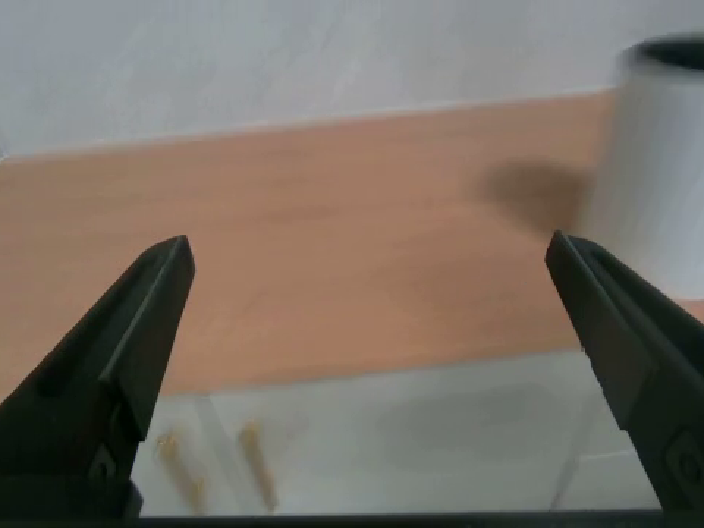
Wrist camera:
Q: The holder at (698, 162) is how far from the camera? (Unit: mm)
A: Depth: 370 millimeters.
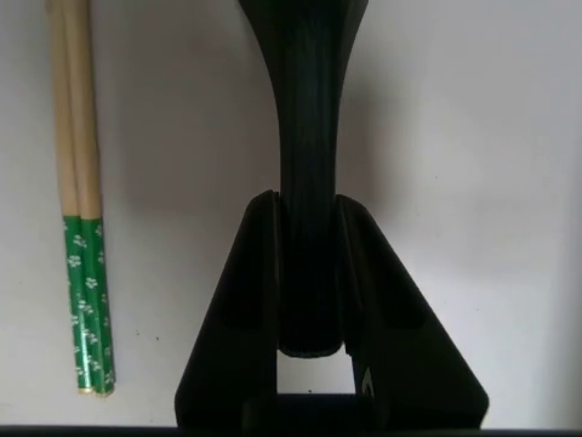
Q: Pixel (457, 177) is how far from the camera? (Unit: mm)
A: Depth: 163 millimeters.
